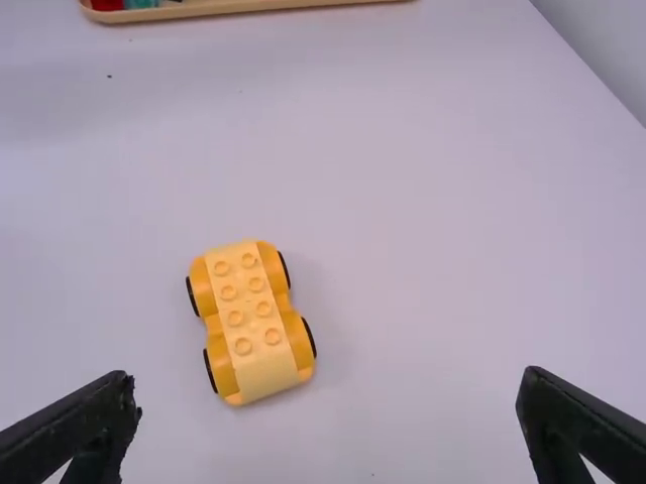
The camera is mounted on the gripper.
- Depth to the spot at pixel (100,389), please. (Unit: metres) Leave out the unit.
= 0.082
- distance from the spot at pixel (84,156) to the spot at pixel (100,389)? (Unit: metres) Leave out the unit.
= 0.283
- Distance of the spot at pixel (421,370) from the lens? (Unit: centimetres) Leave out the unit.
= 24.7
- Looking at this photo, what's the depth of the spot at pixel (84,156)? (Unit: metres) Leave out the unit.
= 0.306
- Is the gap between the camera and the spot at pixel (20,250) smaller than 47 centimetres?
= Yes.
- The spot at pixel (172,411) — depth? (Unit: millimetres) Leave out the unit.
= 224
